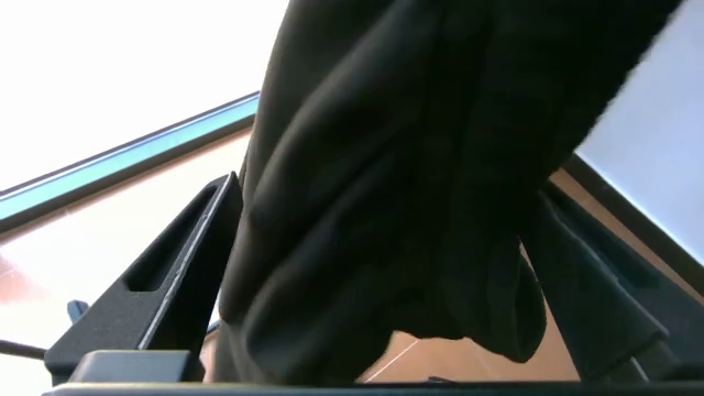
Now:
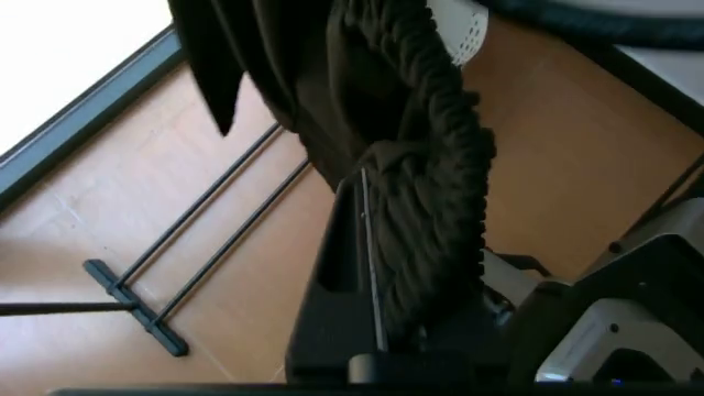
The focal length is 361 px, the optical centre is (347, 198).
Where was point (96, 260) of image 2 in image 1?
[83, 302]
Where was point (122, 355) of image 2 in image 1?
out of view
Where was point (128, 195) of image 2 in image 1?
[140, 242]
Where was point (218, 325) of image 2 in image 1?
out of view
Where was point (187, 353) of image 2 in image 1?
out of view
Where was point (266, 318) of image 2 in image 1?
out of view
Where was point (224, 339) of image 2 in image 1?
out of view
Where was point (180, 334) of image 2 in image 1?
out of view
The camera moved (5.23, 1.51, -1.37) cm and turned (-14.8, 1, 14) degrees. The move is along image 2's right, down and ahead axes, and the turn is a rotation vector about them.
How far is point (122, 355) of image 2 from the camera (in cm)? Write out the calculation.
Match in image 1: out of view, so can't triangulate
Depth by eye ≈ 100.9 cm
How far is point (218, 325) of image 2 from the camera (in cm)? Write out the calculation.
Match in image 1: out of view, so can't triangulate
Depth by eye ≈ 103.9 cm
